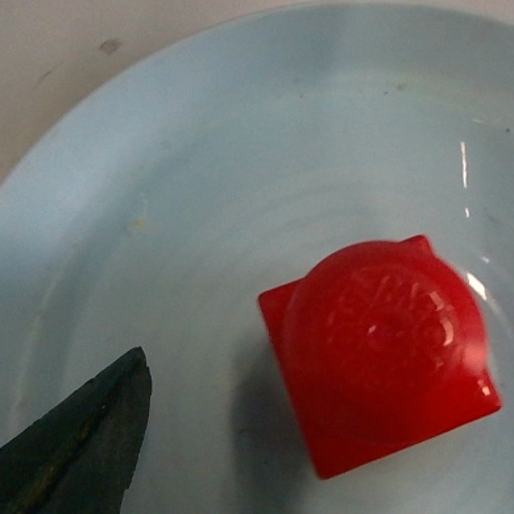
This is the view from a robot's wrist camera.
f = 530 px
- What horizontal-and-vertical displacement aligns the gripper with the pale blue plate?
- left by 0.7 in, up by 1.1 in
- depth of the pale blue plate
- 5.5 in
